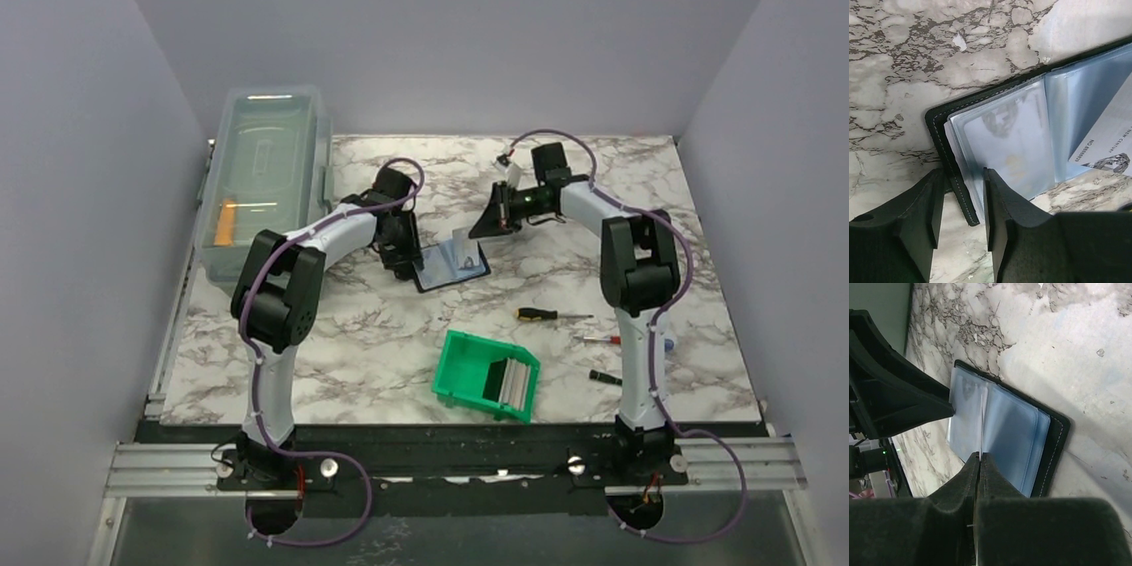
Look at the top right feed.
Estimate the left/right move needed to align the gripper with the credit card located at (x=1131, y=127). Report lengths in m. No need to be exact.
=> right by 0.11 m
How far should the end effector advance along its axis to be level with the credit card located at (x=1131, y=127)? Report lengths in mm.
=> 19 mm
